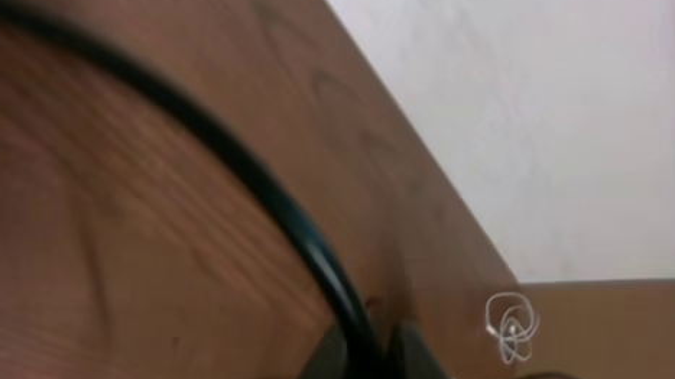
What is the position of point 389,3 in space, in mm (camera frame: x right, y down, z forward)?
(62, -217, 540)

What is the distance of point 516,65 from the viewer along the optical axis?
22.53 inches

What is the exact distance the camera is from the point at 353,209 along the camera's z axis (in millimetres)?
548

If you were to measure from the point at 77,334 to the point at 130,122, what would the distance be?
0.141 metres

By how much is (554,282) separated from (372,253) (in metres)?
0.659

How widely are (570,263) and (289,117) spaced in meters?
0.766

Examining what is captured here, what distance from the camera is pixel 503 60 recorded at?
1.872ft

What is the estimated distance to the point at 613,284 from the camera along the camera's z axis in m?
0.961

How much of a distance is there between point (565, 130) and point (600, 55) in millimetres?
138

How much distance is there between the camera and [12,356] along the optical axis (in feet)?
0.864

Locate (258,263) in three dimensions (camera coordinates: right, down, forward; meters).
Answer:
(-0.068, 0.064, 0.415)

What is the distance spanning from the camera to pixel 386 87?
652mm

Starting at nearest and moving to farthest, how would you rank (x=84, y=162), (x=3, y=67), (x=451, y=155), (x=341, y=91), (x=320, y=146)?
(x=3, y=67)
(x=84, y=162)
(x=320, y=146)
(x=341, y=91)
(x=451, y=155)

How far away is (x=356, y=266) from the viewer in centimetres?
53.8

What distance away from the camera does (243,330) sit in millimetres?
394

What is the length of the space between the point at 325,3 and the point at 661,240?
74.7 cm

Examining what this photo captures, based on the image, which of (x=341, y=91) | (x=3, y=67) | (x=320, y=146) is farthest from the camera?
(x=341, y=91)

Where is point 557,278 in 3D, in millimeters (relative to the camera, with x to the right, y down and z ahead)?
(500, 202, 1032)

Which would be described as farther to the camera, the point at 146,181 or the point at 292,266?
the point at 292,266

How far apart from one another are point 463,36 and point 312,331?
0.380 metres

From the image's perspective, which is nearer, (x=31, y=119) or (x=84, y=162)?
(x=31, y=119)

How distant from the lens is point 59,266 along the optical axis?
287mm

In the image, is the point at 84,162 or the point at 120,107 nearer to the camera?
the point at 84,162
